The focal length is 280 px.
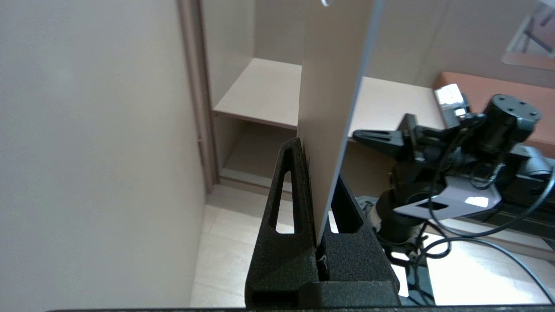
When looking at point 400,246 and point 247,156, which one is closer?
point 400,246

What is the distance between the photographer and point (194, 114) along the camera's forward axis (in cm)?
91.8

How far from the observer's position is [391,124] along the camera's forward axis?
100.6 centimetres

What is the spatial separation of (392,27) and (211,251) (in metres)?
1.093

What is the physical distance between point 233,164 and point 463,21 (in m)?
1.056

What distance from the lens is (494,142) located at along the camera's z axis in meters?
0.343

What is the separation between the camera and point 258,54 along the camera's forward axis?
1.231 metres

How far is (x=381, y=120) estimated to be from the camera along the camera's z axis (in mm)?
1027

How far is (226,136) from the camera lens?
1.161m

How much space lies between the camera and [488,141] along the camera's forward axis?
1.134 ft

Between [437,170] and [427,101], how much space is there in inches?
35.77

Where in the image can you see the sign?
(334, 108)

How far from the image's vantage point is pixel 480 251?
110.7cm

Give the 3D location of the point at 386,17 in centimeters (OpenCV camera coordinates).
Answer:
(42.6, -54.5, 105.9)

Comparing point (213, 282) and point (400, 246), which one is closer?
point (400, 246)

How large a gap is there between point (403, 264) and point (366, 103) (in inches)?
28.85

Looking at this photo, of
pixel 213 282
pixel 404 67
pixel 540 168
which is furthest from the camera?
pixel 404 67

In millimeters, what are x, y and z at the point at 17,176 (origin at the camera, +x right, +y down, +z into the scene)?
(-245, 14, 270)
